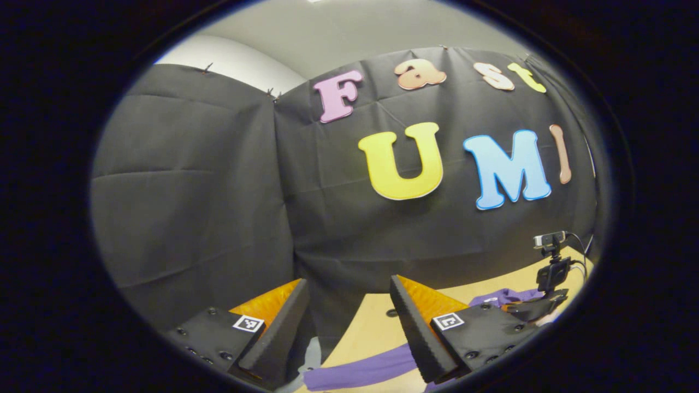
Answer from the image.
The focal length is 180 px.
### Please tell me the depth of the surface at (444, 102) as seen from the camera.
[A] 1299 mm [B] 613 mm [C] 1892 mm [D] 892 mm
[B]

### Could you estimate how far the surface at (340, 323) is from the camera?
[A] 476 mm [B] 881 mm [C] 1631 mm [D] 257 mm
[B]

### Who's closer to the camera, the surface at (443, 288) or the surface at (357, 101)?
[A] the surface at (357, 101) [B] the surface at (443, 288)
[B]

### From where the camera sits, does the surface at (311, 170) lie nearer than the surface at (470, 204)?
[A] No [B] Yes
[A]

### Estimate, in the real 3D scene, the distance from the surface at (443, 288) to the surface at (272, 171).
[A] 241 mm [B] 1148 mm [C] 2508 mm [D] 526 mm
[B]

### Please report the distance between the lens and the surface at (272, 171).
[A] 945 mm [B] 4490 mm [C] 2059 mm
[A]

### Tell me the distance between the surface at (357, 101) and the surface at (444, 102).
[A] 1448 mm [B] 460 mm [C] 816 mm [D] 259 mm
[B]

